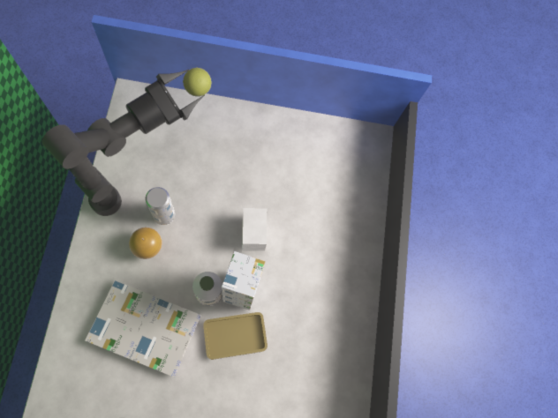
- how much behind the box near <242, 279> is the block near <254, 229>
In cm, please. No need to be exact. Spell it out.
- eighteen centimetres
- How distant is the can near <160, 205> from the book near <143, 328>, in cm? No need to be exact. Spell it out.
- twenty-eight centimetres
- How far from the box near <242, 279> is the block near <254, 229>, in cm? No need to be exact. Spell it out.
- twenty-one centimetres
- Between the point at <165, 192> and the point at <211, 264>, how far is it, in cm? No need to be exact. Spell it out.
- twenty-two centimetres
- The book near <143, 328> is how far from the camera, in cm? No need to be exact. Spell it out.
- one hundred eighteen centimetres
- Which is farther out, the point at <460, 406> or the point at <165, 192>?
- the point at <460, 406>
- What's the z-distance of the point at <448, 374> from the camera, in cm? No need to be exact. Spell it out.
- one hundred eighty-three centimetres
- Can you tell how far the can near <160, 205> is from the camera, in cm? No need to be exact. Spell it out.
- one hundred fifteen centimetres
